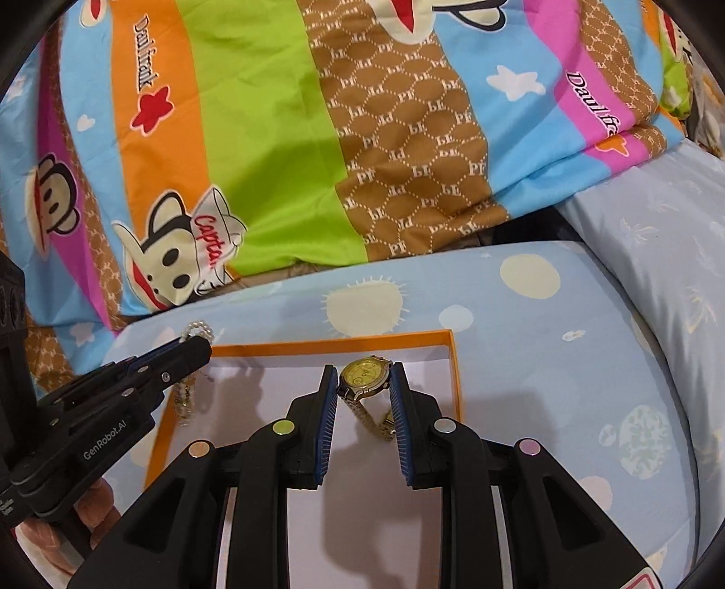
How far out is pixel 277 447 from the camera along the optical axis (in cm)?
6.5

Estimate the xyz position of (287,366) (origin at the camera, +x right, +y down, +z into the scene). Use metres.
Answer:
(-0.056, 0.045, 0.199)

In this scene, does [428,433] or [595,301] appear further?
[595,301]

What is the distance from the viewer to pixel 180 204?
0.266 m

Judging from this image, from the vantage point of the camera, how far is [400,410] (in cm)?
8.3

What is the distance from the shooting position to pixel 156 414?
0.656 feet

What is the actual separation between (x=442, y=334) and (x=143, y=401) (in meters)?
0.160

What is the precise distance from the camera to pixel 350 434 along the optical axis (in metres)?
0.158

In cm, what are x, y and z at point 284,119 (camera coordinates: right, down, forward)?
(-8.0, -18.6, 22.8)

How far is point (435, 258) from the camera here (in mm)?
238

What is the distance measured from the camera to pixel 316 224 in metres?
0.262

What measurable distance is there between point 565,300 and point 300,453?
8.02 inches

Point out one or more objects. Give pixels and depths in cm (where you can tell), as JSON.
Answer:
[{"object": "gold watch", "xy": [365, 376], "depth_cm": 11.8}, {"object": "necklace", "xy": [186, 399]}]

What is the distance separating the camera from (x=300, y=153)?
24.6 centimetres

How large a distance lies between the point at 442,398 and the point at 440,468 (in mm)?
98

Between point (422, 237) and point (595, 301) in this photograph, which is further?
point (422, 237)

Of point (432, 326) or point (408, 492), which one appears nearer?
point (408, 492)

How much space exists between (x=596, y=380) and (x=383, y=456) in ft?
0.470
